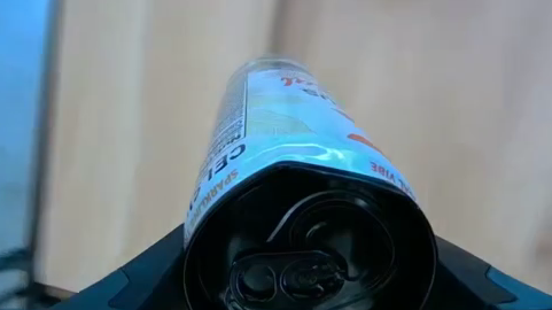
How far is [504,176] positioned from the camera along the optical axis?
35.0 cm

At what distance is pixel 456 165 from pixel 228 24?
24.1 cm

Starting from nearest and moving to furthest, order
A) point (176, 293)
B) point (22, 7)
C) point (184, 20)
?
point (176, 293), point (184, 20), point (22, 7)

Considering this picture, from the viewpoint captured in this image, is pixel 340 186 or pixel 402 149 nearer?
pixel 340 186

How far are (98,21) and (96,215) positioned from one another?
18.5 centimetres

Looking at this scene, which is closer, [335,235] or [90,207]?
[335,235]

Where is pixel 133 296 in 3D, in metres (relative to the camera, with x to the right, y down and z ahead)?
(-0.024, 0.024, 0.060)

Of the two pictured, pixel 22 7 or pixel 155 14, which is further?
pixel 22 7

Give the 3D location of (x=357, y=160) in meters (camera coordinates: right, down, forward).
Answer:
(0.017, 0.001, 0.078)

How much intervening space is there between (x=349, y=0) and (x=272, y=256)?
0.323 meters

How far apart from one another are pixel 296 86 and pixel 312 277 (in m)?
0.072

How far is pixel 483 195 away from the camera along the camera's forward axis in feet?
1.159

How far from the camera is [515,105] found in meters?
0.343

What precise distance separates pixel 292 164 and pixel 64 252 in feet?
1.235

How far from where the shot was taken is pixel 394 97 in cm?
35.4

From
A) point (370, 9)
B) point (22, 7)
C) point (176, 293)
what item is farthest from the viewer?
point (22, 7)

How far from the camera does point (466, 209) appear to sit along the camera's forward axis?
356 mm

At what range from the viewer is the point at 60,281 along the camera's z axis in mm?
367

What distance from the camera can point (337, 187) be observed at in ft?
0.250

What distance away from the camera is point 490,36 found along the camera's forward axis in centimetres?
34.0

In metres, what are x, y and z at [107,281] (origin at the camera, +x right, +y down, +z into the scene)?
(-0.031, 0.023, 0.065)

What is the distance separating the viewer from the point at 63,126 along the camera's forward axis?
349 millimetres

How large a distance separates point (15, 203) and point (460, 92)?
1570mm
